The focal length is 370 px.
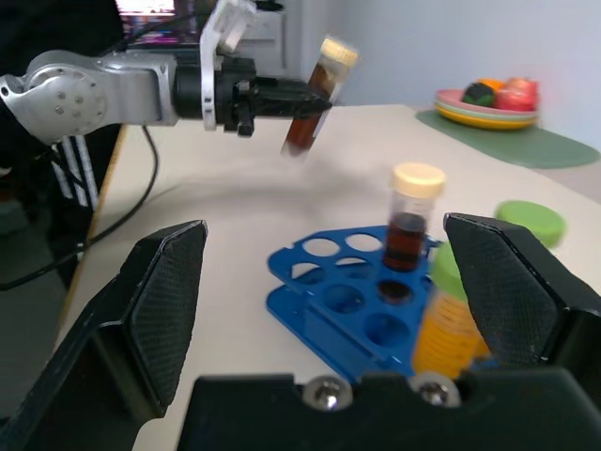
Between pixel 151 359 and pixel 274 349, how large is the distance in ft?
0.67

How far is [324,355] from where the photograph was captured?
0.813 ft

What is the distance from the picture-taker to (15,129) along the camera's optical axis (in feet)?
0.94

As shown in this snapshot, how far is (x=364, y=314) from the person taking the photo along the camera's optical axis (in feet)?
0.76

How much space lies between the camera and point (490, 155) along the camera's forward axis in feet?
1.98

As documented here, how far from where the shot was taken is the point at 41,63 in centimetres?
27.2

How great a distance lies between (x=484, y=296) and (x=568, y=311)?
0.03m

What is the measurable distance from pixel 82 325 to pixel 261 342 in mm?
216

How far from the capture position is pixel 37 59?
0.28 metres

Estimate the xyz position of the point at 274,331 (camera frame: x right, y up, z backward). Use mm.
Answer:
(-17, -78, -275)

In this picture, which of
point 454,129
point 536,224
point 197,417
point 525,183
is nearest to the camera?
point 197,417

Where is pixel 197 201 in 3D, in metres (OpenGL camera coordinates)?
(-0.117, 0.027, -0.433)

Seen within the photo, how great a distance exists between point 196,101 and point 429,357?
25.9 centimetres

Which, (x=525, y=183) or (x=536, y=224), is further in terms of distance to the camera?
(x=525, y=183)

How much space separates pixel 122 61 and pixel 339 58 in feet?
0.58

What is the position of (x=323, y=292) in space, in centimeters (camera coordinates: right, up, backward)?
(1.7, -4.5, -24.8)

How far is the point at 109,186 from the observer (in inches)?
18.18

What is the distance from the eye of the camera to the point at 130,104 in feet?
0.99

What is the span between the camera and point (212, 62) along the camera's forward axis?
29.8cm

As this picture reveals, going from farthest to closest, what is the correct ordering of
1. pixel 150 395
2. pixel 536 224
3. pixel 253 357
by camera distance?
pixel 253 357, pixel 536 224, pixel 150 395

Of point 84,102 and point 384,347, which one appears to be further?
point 84,102

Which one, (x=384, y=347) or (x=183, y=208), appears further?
(x=183, y=208)

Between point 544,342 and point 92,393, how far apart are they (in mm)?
76
